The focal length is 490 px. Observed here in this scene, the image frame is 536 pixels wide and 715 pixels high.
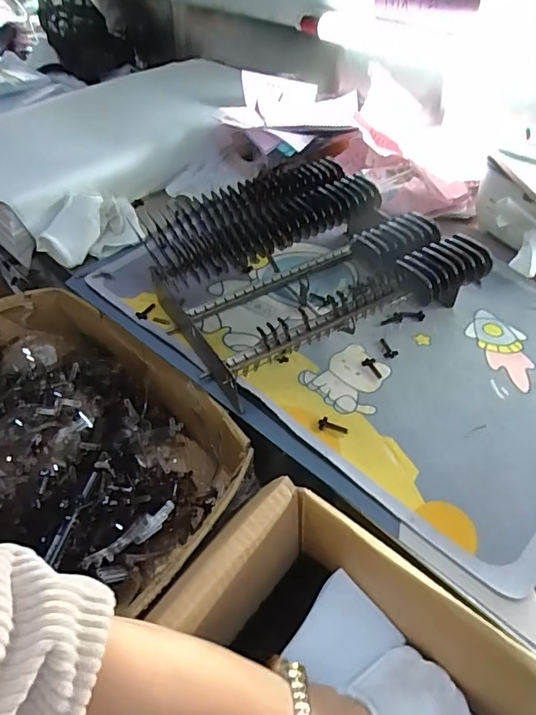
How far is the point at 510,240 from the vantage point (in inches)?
26.95

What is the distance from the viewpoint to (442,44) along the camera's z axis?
0.827 meters

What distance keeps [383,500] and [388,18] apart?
30.66 inches

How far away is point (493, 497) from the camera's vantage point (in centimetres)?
42.8

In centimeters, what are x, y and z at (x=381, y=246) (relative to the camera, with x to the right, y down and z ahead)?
(12.4, -12.1, 53.5)

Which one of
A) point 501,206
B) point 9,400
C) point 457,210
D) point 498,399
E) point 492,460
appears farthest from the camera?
point 457,210

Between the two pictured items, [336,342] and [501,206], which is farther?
[501,206]

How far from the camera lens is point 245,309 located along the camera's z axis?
607mm

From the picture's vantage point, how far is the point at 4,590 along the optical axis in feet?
0.762

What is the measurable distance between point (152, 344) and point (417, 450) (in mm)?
315

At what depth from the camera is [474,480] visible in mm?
439

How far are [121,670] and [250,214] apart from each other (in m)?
0.470

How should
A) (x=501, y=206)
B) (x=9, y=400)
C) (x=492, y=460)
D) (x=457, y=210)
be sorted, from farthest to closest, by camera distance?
1. (x=457, y=210)
2. (x=501, y=206)
3. (x=9, y=400)
4. (x=492, y=460)

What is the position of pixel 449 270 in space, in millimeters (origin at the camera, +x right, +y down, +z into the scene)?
(179, -86, 483)

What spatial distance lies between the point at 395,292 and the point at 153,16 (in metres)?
1.045

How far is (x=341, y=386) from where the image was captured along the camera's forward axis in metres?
0.518

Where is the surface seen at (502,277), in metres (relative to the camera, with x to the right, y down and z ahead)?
(0.307, -0.105, 0.641)

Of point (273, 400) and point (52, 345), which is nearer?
point (273, 400)

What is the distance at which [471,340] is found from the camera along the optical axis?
1.862 feet

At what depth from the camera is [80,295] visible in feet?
2.102

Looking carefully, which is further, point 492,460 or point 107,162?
point 107,162

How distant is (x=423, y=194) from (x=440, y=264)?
10.54 inches

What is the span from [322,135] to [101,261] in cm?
39.3
